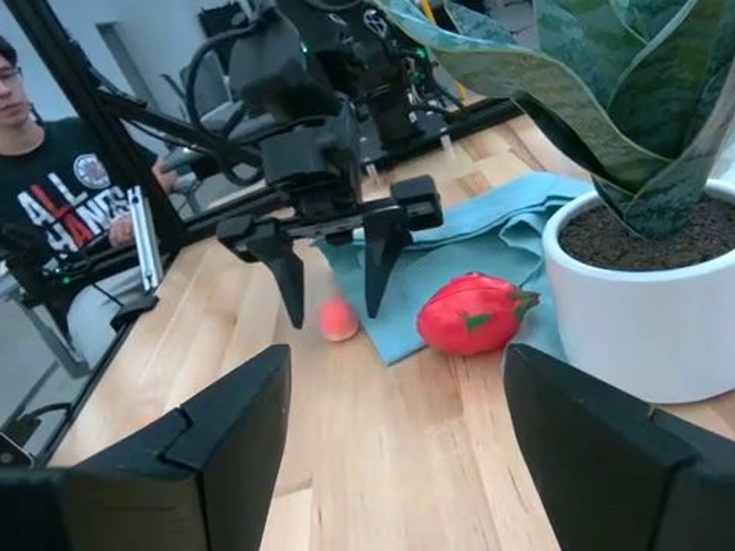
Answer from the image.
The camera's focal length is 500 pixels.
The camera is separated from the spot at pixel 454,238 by 16.7 in.
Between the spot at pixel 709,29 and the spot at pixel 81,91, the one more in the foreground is the spot at pixel 709,29.
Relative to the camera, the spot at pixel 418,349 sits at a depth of 13.6 in.
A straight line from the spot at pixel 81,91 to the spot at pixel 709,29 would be 26.4 in long.
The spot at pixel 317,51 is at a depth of 16.2 in.
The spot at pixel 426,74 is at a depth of 26.8 in.
